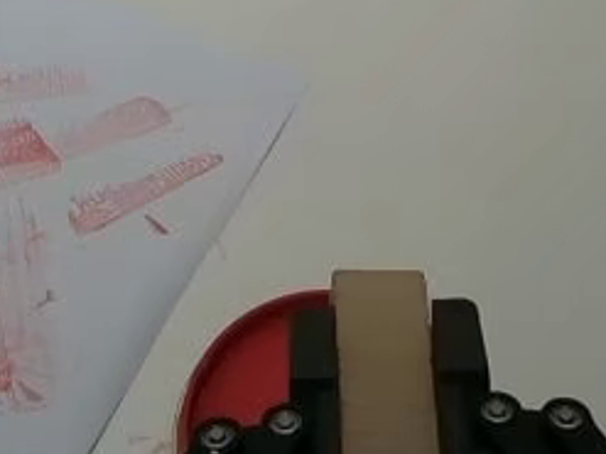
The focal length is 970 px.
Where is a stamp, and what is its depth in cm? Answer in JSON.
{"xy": [388, 398], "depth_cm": 15.4}
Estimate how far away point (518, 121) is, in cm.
27.7
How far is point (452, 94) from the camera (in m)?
0.280
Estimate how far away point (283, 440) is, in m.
0.142
